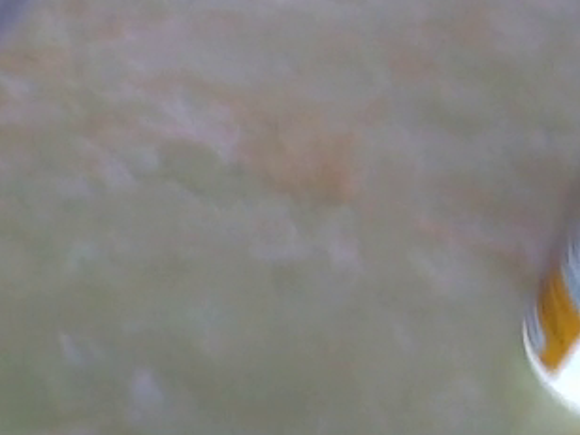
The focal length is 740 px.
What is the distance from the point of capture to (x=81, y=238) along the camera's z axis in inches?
10.75

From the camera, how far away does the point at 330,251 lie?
0.921 feet

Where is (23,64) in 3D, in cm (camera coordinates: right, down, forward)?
(-12.6, -7.2, 33.6)

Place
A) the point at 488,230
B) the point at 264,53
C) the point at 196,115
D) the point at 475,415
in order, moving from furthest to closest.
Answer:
the point at 264,53 > the point at 196,115 > the point at 488,230 > the point at 475,415

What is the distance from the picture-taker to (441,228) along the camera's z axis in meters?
0.294

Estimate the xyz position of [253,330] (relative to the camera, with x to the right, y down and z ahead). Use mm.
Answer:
(-13, 38, 256)

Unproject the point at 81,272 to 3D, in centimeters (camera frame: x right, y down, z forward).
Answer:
(-7.6, 2.0, 26.4)

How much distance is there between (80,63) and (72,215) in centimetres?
9.6

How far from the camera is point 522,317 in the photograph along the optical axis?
0.887ft

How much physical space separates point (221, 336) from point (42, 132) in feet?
0.412

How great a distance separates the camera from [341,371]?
0.817 ft

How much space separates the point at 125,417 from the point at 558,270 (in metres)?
0.141

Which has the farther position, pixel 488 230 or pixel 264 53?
pixel 264 53

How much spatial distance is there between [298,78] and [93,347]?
164 millimetres

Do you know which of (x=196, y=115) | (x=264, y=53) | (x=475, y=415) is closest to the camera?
(x=475, y=415)

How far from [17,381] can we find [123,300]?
0.147ft

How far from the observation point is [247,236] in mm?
282

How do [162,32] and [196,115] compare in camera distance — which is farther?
[162,32]

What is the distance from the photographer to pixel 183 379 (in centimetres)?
24.1

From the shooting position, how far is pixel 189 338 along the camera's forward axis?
0.822ft

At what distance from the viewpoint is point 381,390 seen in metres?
0.246

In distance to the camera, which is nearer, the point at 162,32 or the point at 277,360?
the point at 277,360

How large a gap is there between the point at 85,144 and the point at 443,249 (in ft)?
0.495
